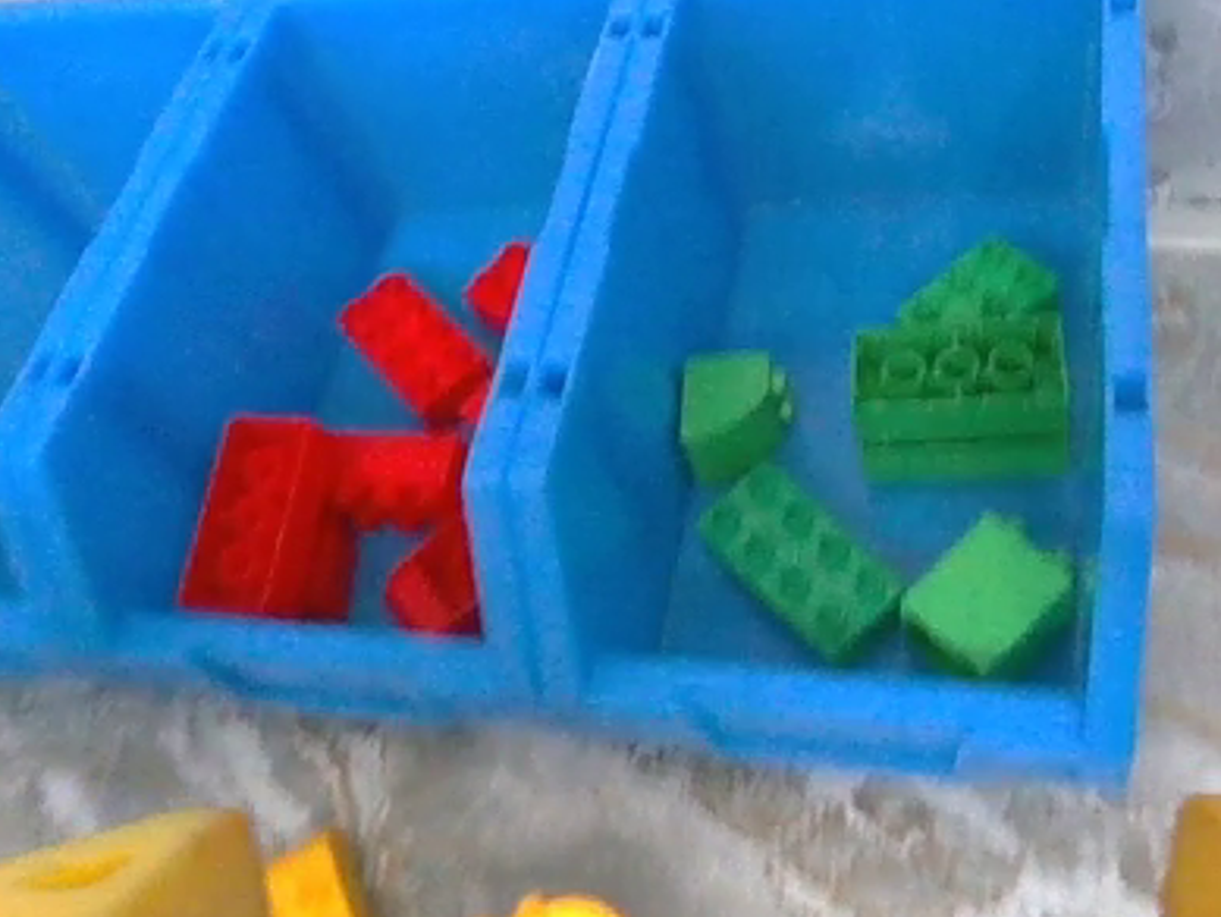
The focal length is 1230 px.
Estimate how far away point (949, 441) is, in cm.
37.7
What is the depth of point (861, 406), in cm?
37.1
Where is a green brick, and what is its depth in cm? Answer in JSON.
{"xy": [732, 390], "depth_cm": 39.9}
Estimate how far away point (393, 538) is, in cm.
42.9
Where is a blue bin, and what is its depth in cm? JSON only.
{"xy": [42, 265], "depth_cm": 52.8}
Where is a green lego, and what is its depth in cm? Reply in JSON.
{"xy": [767, 526], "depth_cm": 38.2}
